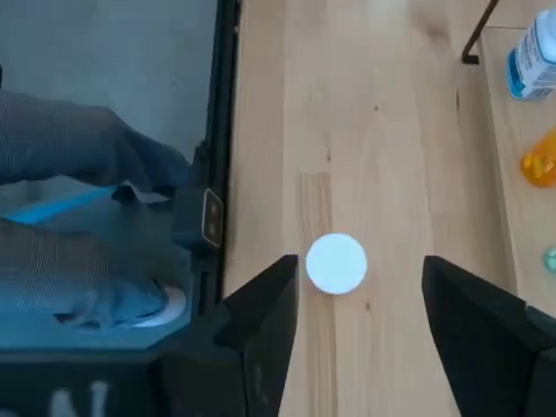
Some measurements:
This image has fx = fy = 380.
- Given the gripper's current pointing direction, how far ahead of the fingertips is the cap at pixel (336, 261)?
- 151 millimetres
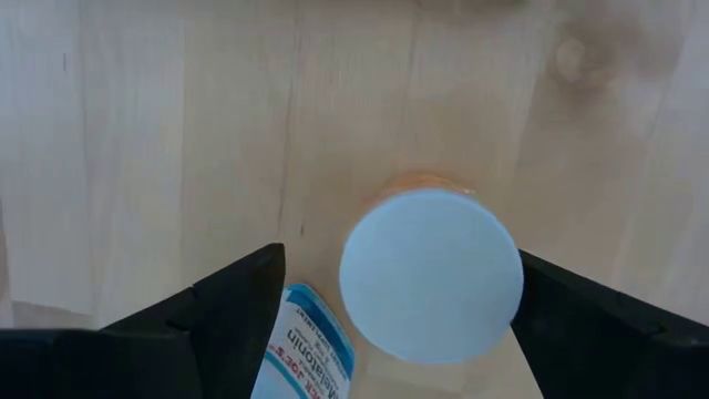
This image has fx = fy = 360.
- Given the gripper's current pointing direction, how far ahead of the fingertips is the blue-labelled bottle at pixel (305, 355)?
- 7 millimetres
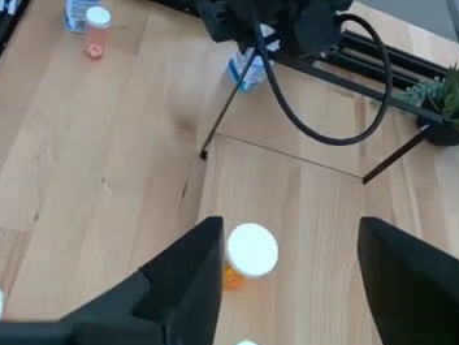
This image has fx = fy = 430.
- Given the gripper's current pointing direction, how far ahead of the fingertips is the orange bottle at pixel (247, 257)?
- 207 millimetres
